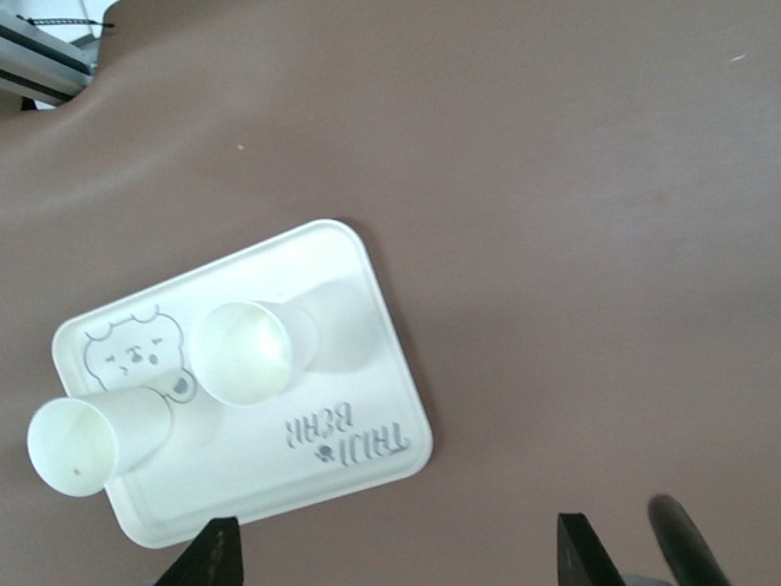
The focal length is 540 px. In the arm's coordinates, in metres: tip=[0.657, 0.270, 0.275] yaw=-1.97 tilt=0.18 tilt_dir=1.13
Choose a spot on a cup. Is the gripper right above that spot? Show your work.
Cup: pixel (87, 439)
Going straight down, the gripper lands at: (478, 365)
Offset right in the picture ≈ -0.309 m
Offset up in the picture ≈ -0.057 m
Picture right, in the arm's axes = (cos(yaw), sin(yaw)) = (cos(-1.97), sin(-1.97)) = (-0.389, -0.921)
Picture up, in the arm's axes = (-sin(yaw), cos(yaw)) = (0.921, -0.389)
Move = offset right × picture right + offset up × picture up = -0.309 × (-0.389, -0.921) + (-0.057) × (0.921, -0.389) = (0.068, 0.307) m
Target = tip + move = (0.657, 0.270) + (0.068, 0.307) = (0.725, 0.577) m
Length of the move = √(0.068² + 0.307²) = 0.314 m
Lined up (within 0.02 m)? 0.314 ≥ 0.02, so no
